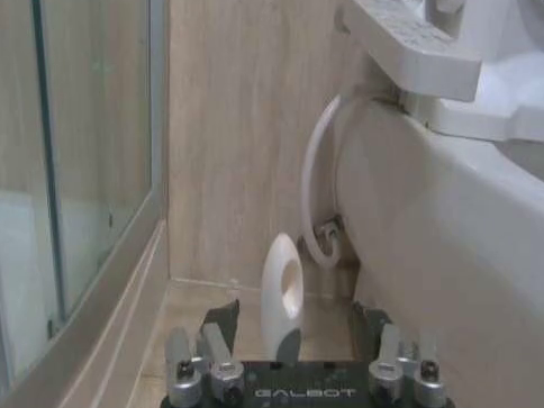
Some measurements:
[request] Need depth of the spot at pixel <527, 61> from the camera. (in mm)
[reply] It's 454 mm away.
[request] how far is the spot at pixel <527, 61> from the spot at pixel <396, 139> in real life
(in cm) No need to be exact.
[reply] Around 18 cm.
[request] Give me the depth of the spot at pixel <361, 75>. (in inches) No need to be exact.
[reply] 22 in, roughly.
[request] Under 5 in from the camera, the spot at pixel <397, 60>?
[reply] nope
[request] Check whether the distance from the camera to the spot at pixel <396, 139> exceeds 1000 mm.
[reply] nope
